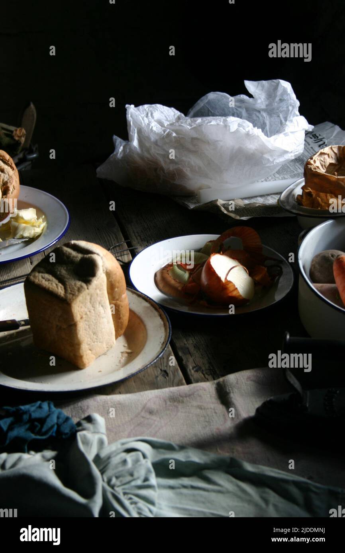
Q: How far off is the plate of onion at pixel (212, 273) from whoever took this picture in cm?
A: 105
Q: Is the butter pat at pixel (25, 224) more distant from the camera than 50 cm? Answer yes or no.
A: Yes
Q: is the crumpled white paper at pixel (210, 140) nearer to camera compared to the point at (53, 440)
Answer yes or no.
A: No
Q: Find the depth of the small white plate at pixel (196, 243). Give it in cm.
A: 120
